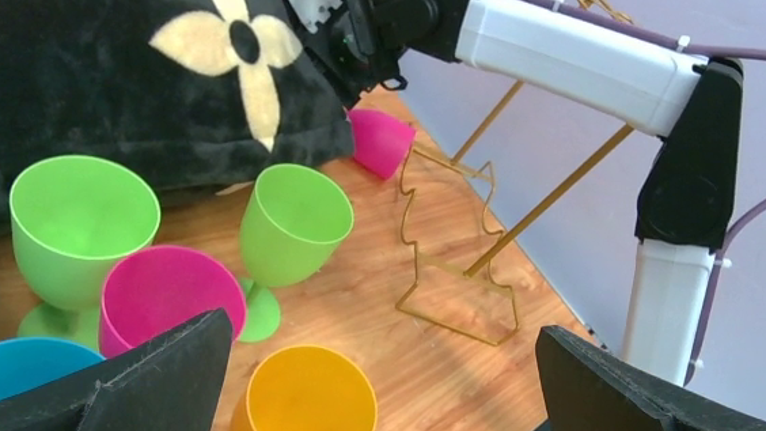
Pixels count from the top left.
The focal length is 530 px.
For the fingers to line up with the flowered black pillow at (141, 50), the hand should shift 181 millimetres to the left.
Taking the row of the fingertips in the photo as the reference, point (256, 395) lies below it.
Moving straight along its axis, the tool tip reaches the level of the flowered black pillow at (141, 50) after 278 millimetres.
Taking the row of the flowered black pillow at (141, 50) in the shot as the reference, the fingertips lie below it.
